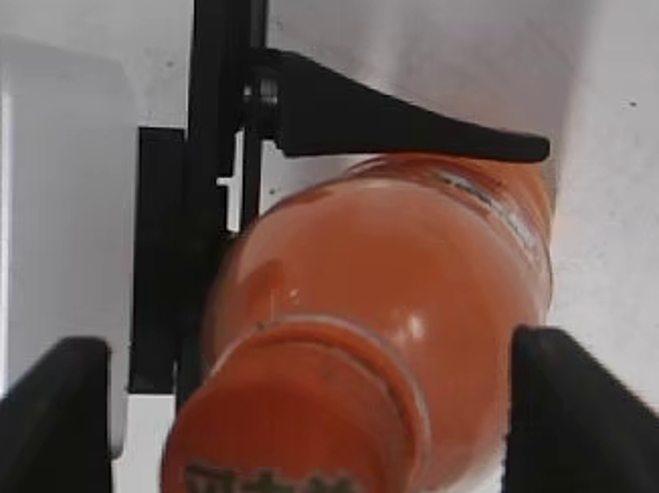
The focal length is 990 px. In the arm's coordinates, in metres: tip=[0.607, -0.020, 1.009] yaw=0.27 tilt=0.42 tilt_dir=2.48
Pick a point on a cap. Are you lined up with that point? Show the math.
Cap: pixel (279, 491)
Spot straight below the gripper: (310, 411)
Offset right in the picture: about -0.001 m
Offset up in the picture: about -0.006 m
Picture right, in the arm's axes = (cos(yaw), sin(yaw)) = (cos(0.27), sin(0.27)) = (0.964, 0.267)
Picture up, in the arm's axes = (-sin(yaw), cos(yaw)) = (-0.267, 0.964)
Move = offset right * picture right + offset up * picture up = -0.001 * (0.964, 0.267) + (-0.006) * (-0.267, 0.964) = (0.001, -0.006) m
New position = tip + move = (0.607, -0.020) + (0.001, -0.006) = (0.608, -0.026) m
Length of the move = sqrt(0.001^2 + (-0.006)^2) = 0.006 m
Lined up (within 0.02 m)? 0.006 < 0.02, so yes
